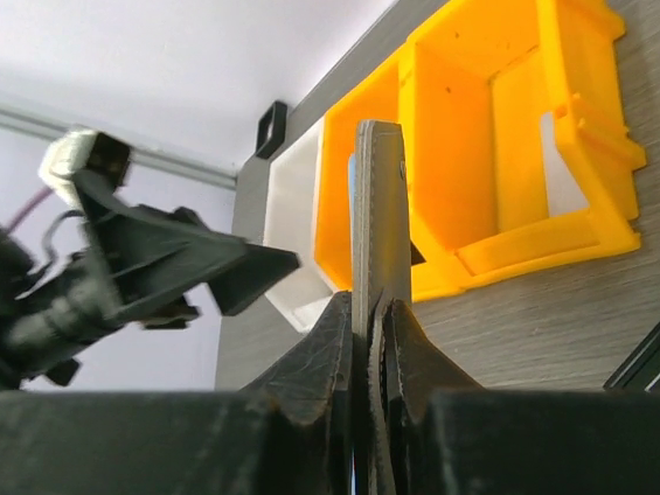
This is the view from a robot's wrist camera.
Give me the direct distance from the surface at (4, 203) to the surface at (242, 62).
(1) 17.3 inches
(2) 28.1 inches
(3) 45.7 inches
(1)

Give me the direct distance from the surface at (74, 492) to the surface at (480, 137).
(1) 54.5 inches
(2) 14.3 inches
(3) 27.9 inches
(2)

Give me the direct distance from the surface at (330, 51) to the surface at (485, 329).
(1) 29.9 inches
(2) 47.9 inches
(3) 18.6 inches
(3)

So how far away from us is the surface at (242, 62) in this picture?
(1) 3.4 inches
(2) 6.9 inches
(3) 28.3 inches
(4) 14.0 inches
(3)

